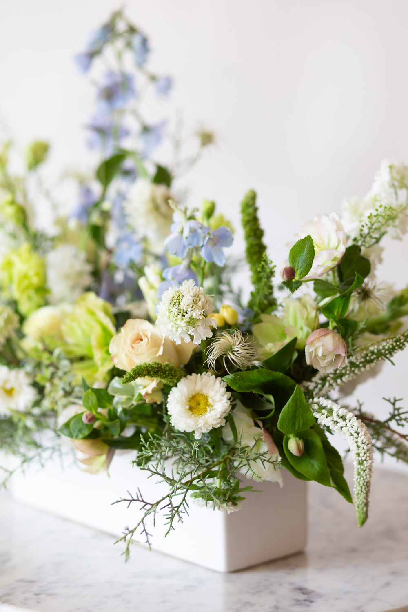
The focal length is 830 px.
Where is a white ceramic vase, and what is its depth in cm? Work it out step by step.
Pixel: (196, 532)
Opposite edges: (10, 485), (304, 537)
Size in pixels = sqrt((304 - 10)^2 + (537 - 485)^2) = 299 px
Real size ≈ 23.5 cm
Distance = focal length * real size / size in pixels = 830 * 23.5 / 299 = 65.2 cm
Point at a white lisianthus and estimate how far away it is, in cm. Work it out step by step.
Pixel: (254, 444)
Opposite edges: (233, 409), (280, 486)
Size in pixels = sqrt((280 - 233)^2 + (486 - 409)^2) = 90 px
Real size ≈ 6.2 cm
Distance = focal length * real size / size in pixels = 830 * 6.2 / 90 = 57.2 cm
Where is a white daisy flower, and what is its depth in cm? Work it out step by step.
Pixel: (199, 404)
Opposite edges: (172, 424), (225, 382)
Size in pixels = sqrt((225 - 172)^2 + (424 - 382)^2) = 68 px
Real size ≈ 4.5 cm
Distance = focal length * real size / size in pixels = 830 * 4.5 / 68 = 54.9 cm
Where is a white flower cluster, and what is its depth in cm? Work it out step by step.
Pixel: (356, 446)
Opposite edges: (330, 400), (366, 519)
Size in pixels = sqrt((366 - 330)^2 + (519 - 400)^2) = 124 px
Real size ≈ 7.9 cm
Distance = focal length * real size / size in pixels = 830 * 7.9 / 124 = 52.9 cm
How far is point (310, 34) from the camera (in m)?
0.942
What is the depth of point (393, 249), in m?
0.921
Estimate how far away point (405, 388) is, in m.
0.942
